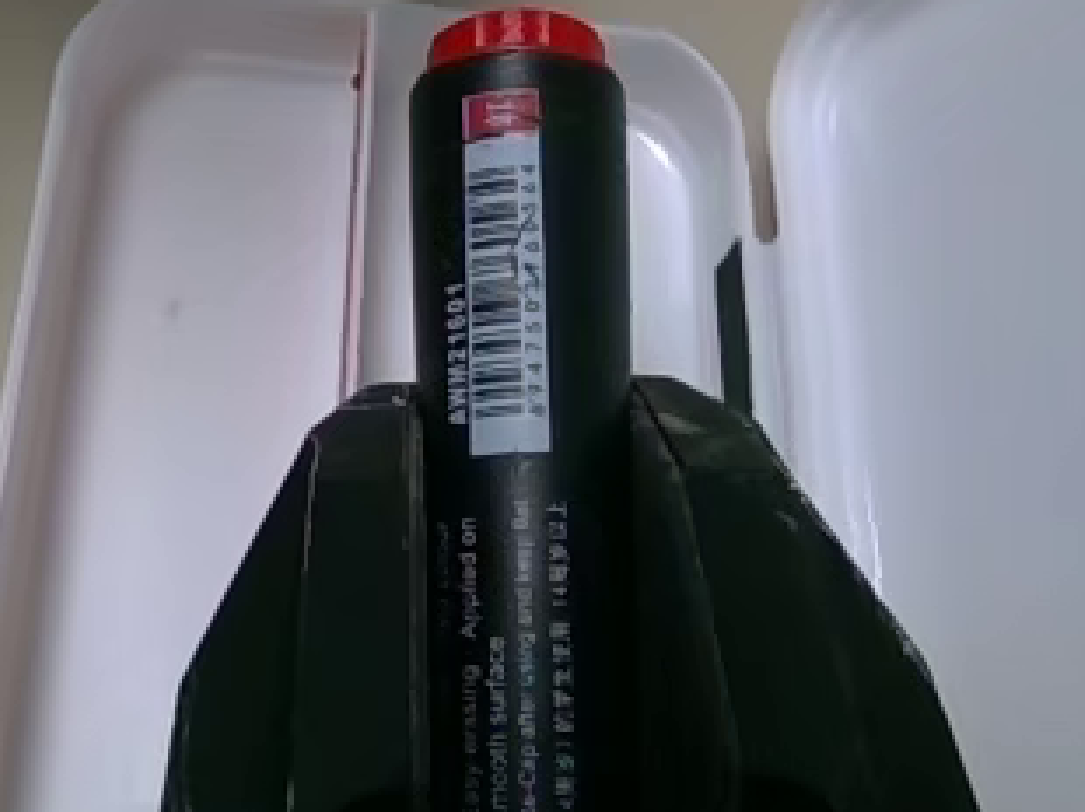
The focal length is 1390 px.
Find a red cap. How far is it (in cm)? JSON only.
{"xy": [498, 29], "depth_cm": 11.2}
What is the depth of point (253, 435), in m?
0.16
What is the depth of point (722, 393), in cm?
16.3
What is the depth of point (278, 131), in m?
0.18
